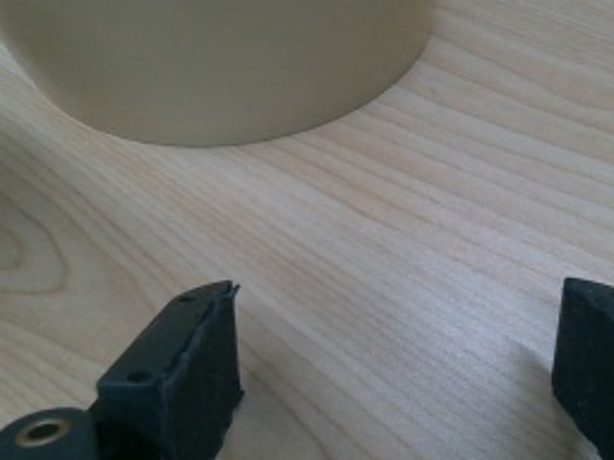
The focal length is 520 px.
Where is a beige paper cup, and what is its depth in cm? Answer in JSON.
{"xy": [178, 68], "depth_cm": 11.6}
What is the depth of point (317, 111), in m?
0.14
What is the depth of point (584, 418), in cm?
8.4
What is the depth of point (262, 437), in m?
0.10
